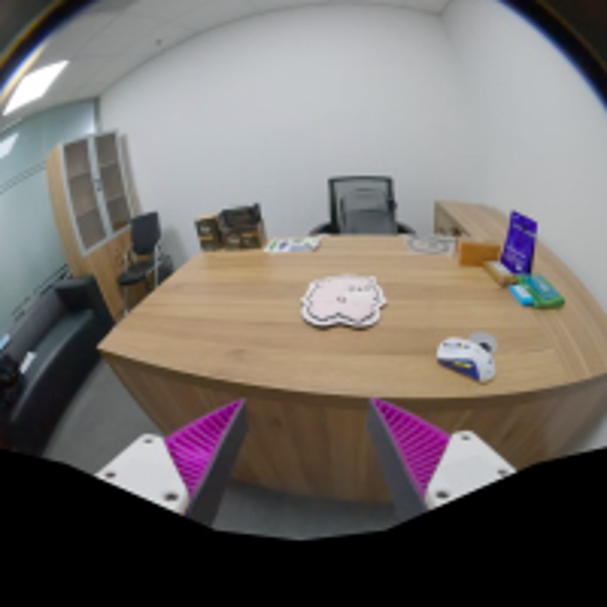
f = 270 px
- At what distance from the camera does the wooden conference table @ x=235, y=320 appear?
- 615 mm or so.
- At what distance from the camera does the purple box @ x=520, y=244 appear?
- 587 mm or so.
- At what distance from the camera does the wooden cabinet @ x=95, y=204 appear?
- 1751 mm or so.
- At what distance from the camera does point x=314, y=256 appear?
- 880 mm or so.
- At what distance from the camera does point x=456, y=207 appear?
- 1324 mm or so.
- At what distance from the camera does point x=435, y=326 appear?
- 508 mm or so.
